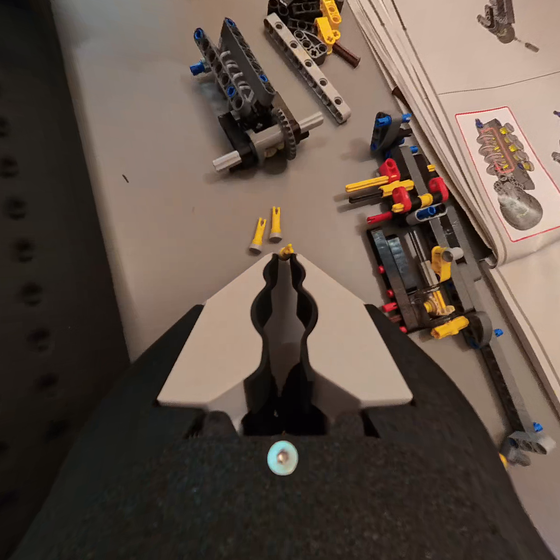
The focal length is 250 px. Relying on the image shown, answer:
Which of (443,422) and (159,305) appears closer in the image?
(443,422)

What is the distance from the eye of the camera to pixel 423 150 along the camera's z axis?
181 millimetres

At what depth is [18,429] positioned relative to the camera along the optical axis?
115mm

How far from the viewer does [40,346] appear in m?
0.120

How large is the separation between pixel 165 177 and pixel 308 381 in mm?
148

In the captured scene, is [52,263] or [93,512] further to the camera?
[52,263]

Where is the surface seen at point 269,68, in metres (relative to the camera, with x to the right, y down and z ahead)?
(-0.006, -0.145, 0.176)

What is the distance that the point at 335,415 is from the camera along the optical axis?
7.0 cm

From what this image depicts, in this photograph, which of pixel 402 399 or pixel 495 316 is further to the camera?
pixel 495 316

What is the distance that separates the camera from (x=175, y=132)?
0.534ft

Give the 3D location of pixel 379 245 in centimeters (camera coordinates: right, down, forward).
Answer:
(6.4, -2.2, 16.0)

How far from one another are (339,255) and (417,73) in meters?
0.148

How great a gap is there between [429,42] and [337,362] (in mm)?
253

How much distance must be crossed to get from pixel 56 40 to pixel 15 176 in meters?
0.093

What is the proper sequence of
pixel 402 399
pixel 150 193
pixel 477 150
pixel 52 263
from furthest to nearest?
1. pixel 477 150
2. pixel 150 193
3. pixel 52 263
4. pixel 402 399

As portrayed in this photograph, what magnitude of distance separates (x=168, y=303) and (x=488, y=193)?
0.221 metres

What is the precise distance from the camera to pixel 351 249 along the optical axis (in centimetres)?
16.6

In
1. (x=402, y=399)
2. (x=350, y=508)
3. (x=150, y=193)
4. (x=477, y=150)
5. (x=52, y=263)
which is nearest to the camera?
(x=350, y=508)

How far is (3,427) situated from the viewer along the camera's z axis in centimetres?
11.4

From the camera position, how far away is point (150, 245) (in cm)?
15.2

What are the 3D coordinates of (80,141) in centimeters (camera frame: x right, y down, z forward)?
(-11.4, -8.0, 15.1)

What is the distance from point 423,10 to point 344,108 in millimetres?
117

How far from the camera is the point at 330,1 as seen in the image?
18.2cm
